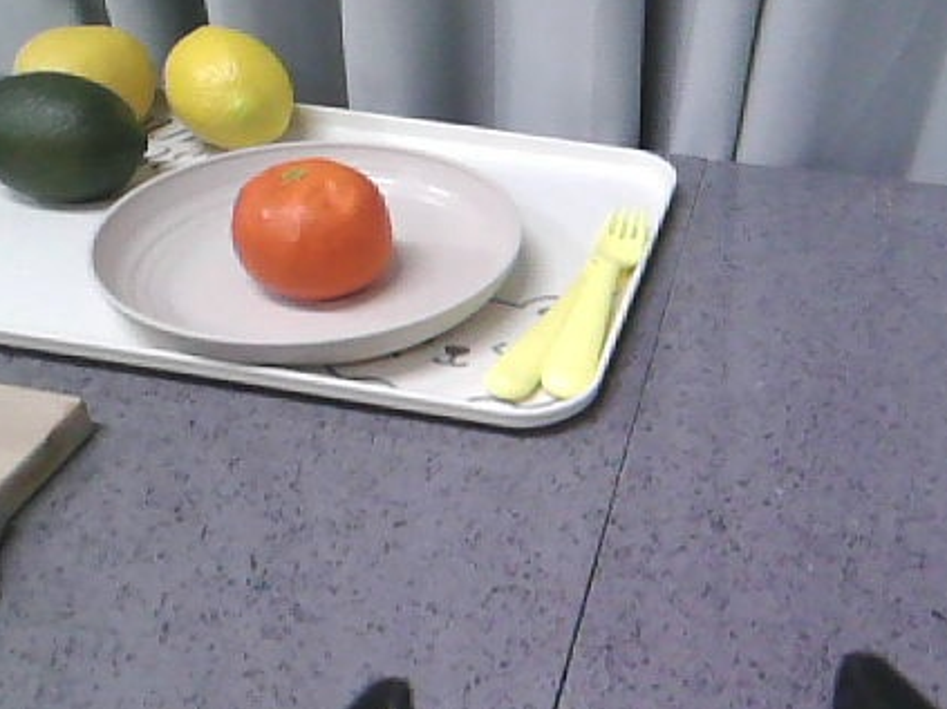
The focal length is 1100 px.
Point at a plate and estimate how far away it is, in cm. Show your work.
Location: (171, 273)
Endpoints: (92, 253), (518, 253)
Size in the image = 518 - 92 = 426 px
Actual size ≈ 19.2 cm
Distance from the camera = focal length · actual size / size in the image = 1100 · 19.2 / 426 = 49.6 cm
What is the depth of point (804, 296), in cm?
55.4
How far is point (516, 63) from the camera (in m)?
0.679
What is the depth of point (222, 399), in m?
0.470
